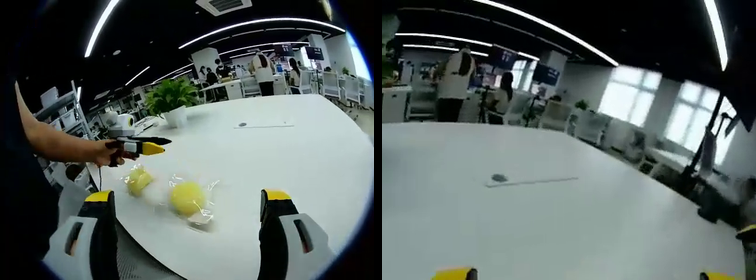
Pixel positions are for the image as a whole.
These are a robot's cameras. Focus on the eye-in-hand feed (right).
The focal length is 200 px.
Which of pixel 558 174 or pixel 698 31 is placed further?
pixel 698 31

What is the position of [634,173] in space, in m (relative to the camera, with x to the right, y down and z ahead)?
(0.295, 0.147, 0.837)

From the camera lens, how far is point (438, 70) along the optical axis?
76.75 inches

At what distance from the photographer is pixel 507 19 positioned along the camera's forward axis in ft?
13.29

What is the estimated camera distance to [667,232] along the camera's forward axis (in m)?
0.40

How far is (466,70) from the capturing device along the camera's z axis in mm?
2123

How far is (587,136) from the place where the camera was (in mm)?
3535

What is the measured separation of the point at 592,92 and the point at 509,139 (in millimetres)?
5279

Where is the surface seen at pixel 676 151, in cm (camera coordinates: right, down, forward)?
(243.2, 18.2, 399.9)

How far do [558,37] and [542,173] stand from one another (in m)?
5.24

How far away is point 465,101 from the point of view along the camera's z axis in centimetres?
247.6

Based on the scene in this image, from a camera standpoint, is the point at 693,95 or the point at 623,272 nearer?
the point at 623,272

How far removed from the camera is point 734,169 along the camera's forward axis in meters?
2.94

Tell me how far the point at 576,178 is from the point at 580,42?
440.4cm

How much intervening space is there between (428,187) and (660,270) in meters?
0.47

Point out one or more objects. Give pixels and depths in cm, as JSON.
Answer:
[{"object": "white counter", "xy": [514, 226], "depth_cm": 29.4}]

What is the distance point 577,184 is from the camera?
540mm

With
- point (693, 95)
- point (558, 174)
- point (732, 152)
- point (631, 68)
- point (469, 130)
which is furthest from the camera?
point (631, 68)
